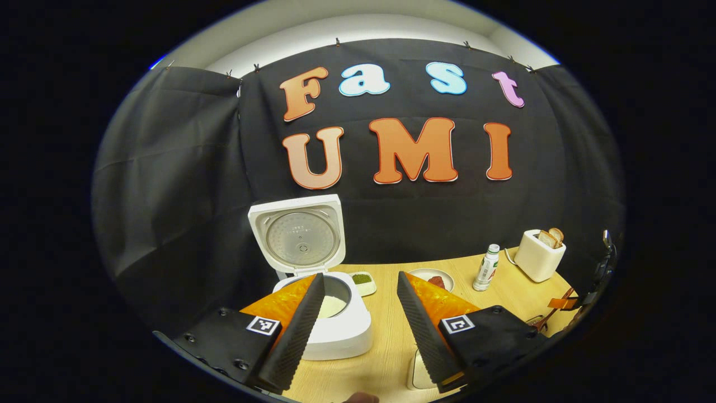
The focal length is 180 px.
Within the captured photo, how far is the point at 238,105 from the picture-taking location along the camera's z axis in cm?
80.5

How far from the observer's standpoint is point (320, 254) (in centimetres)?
49.8

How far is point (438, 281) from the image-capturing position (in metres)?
0.534

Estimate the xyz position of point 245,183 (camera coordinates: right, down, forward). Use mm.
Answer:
(-658, -138, 903)

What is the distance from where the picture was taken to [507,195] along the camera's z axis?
60.2 centimetres

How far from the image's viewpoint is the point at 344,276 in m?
0.485

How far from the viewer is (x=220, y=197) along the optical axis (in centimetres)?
70.9

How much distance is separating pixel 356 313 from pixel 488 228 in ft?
2.387

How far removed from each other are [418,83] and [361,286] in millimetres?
989

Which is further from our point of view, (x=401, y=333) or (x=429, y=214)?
(x=429, y=214)

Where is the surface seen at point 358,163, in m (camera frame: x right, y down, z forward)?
(0.007, -0.203, 0.754)

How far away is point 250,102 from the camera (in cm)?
80.1

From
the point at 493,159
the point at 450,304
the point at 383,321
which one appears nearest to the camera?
the point at 450,304

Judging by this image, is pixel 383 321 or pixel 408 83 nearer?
pixel 383 321

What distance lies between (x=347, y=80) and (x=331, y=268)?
1.028 metres

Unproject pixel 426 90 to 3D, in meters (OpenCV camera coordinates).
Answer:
(0.300, -0.562, 0.584)

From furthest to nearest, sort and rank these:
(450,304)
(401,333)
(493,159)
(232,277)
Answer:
(232,277) → (493,159) → (401,333) → (450,304)

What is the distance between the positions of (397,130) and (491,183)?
0.483 meters

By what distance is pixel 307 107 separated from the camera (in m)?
0.752

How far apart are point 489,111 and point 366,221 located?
0.829 m

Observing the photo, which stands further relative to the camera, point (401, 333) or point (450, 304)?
point (401, 333)

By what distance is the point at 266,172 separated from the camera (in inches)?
36.22

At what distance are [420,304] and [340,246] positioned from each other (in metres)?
0.420
